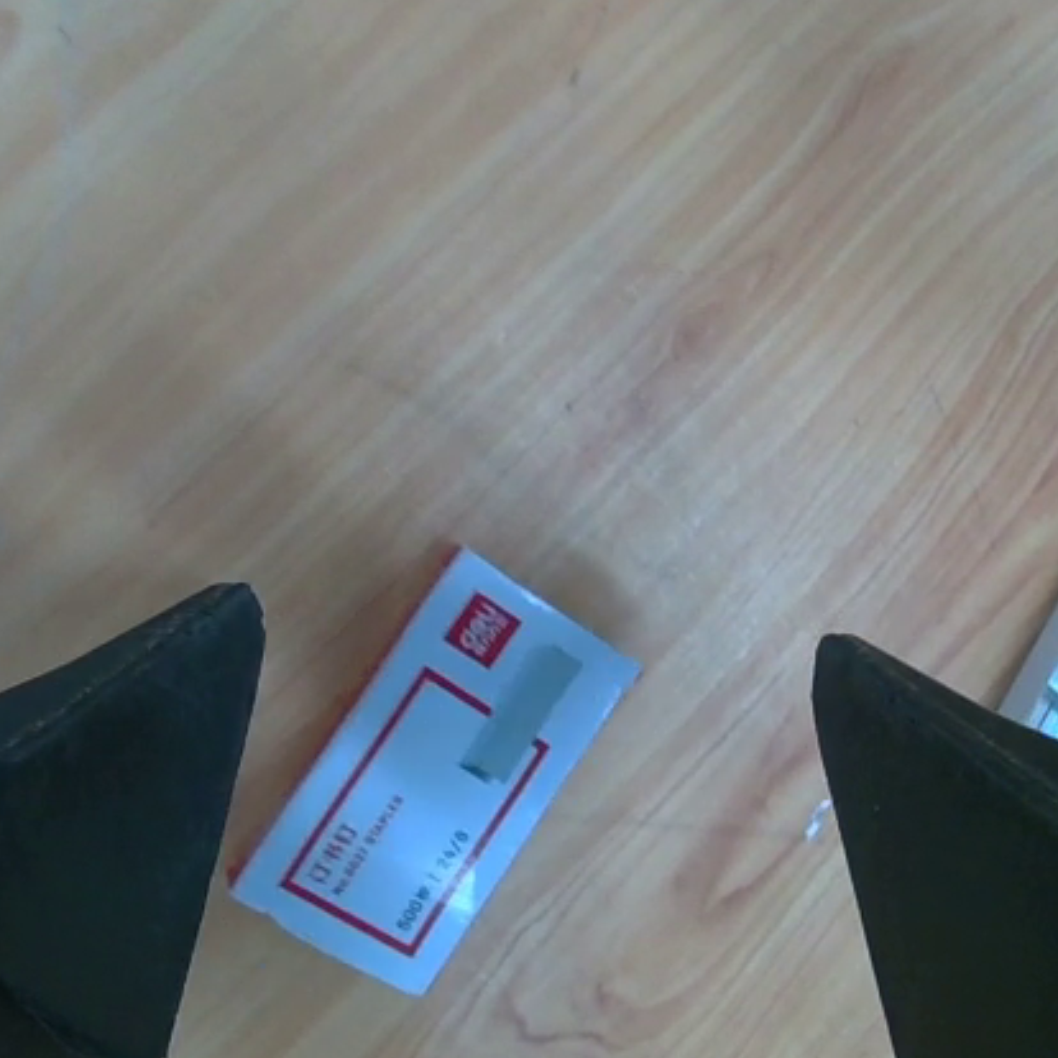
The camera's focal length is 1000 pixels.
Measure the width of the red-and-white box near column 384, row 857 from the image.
1.5in.

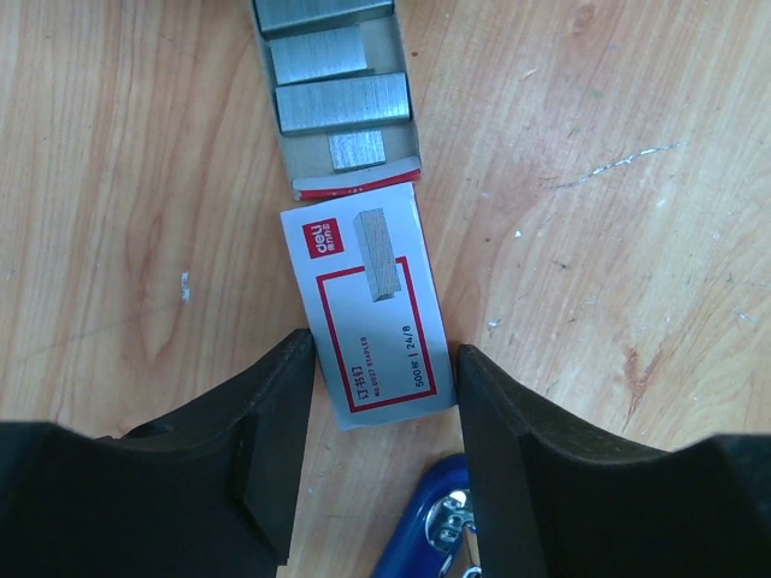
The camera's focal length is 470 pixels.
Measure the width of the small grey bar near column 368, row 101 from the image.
0.5in.

